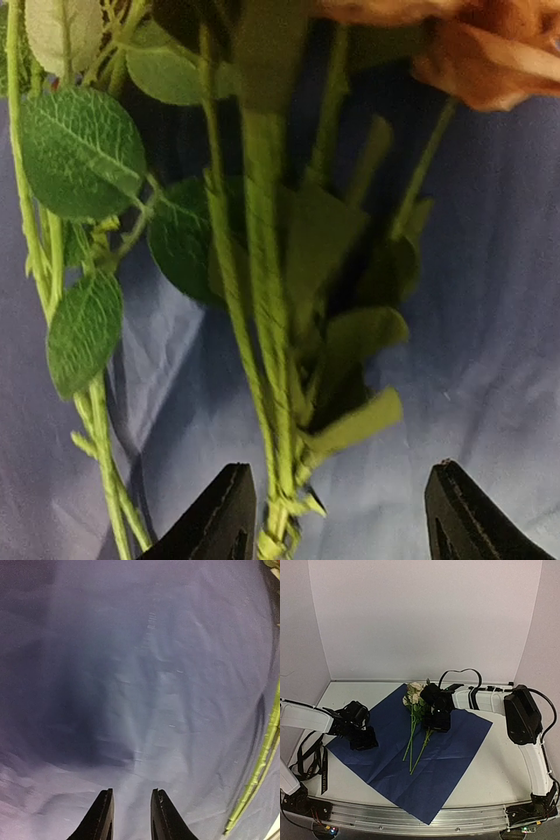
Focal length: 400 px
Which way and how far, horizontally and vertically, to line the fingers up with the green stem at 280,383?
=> 1.7 cm left and 2.1 cm up to line up with the green stem at 280,383.
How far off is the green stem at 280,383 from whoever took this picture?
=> That's 9.8 cm.
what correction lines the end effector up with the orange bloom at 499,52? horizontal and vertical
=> Needs 2.9 cm right and 9.8 cm up to point at the orange bloom at 499,52.
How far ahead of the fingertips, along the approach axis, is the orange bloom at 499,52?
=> Approx. 1.8 cm.
